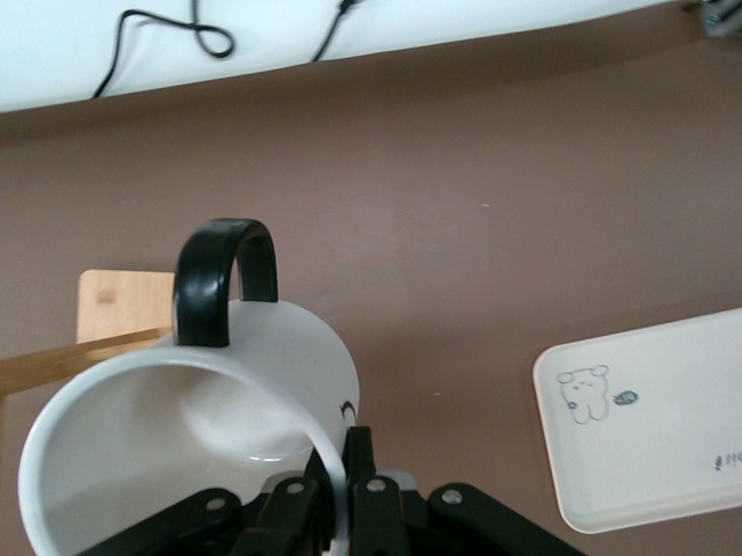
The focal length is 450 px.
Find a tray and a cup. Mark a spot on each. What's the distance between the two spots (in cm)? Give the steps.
Tray: pixel (640, 405), depth ≈ 51.8 cm
Cup: pixel (227, 404), depth ≈ 20.1 cm
Difference across the image ≈ 38.5 cm
Depth difference = 51.8 − 20.1 = 31.7 cm
Straight-line distance = √(difference across the image² + depth difference²) = √(38.5² + 31.7²) = 49.9 cm
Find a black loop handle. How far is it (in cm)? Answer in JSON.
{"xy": [225, 240], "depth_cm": 13.1}
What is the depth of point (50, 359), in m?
0.338
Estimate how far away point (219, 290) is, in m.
0.122
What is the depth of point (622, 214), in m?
0.522
